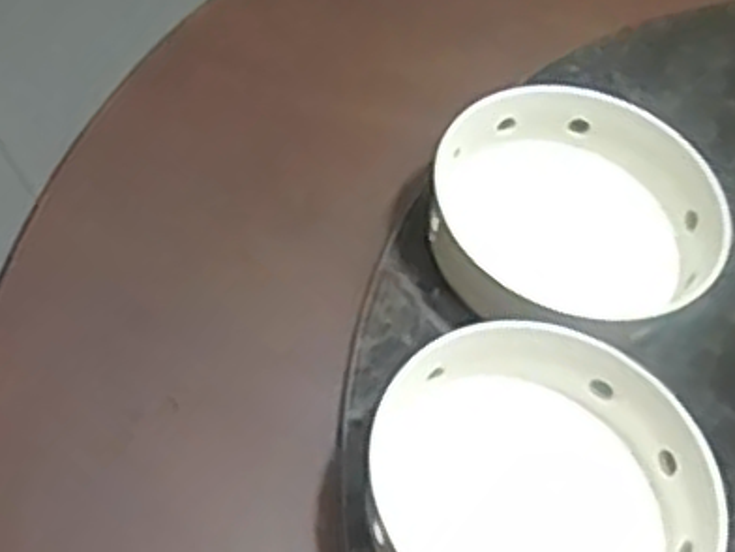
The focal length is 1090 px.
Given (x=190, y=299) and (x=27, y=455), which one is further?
(x=190, y=299)

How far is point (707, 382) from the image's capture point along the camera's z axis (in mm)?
922

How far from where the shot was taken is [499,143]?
96.0 cm

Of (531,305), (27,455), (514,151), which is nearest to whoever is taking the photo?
(27,455)

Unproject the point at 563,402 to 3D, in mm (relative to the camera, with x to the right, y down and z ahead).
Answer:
(146, 95, 860)

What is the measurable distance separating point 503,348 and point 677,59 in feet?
1.401

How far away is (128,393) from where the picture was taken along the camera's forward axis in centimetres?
86.3

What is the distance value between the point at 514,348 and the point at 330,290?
26.2 centimetres

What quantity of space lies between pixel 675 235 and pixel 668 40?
239mm

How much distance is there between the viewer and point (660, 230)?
37.84 inches

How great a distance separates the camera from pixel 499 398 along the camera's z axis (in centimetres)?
84.2

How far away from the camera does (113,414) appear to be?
2.742ft

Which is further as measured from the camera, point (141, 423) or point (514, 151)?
point (514, 151)

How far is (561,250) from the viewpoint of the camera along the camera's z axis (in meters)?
0.910

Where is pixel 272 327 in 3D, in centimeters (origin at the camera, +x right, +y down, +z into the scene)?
(-8.8, 4.8, 101.0)

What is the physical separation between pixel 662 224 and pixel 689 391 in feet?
0.481

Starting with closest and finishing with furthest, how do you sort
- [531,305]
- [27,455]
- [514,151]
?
[27,455]
[531,305]
[514,151]

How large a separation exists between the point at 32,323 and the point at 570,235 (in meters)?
0.445

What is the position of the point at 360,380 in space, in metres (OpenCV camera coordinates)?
(-0.006, 0.080, 0.856)

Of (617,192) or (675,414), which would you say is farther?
(617,192)

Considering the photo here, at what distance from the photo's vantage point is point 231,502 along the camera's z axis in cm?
83.2

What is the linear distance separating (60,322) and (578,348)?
0.403 meters

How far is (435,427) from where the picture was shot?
2.613ft
